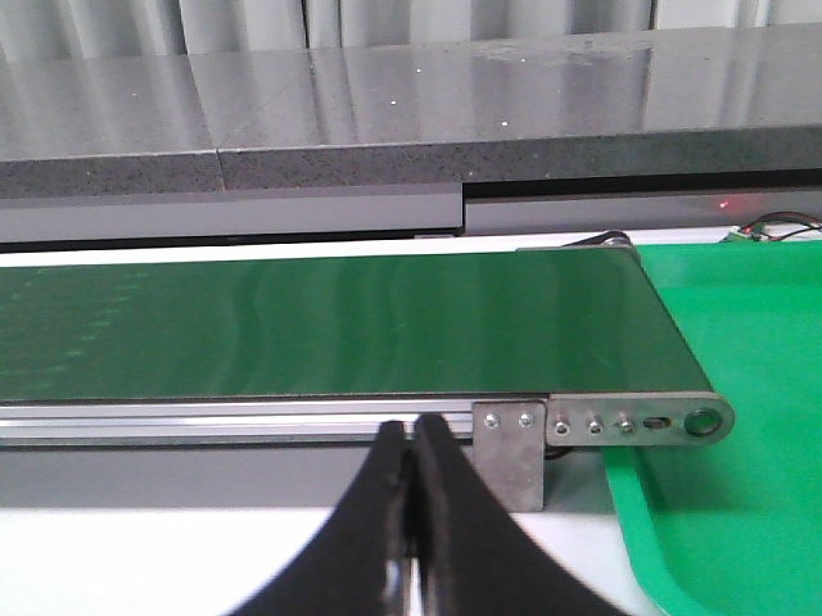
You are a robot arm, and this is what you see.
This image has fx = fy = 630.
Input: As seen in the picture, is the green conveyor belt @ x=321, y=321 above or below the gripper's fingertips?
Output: Above.
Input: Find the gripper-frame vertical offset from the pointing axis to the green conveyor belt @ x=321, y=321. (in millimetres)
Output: Down: 69 mm.
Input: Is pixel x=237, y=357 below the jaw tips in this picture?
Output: No.
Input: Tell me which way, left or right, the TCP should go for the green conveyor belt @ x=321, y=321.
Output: Left.
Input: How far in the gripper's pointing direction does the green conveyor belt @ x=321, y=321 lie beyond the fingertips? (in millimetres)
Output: 229 mm.
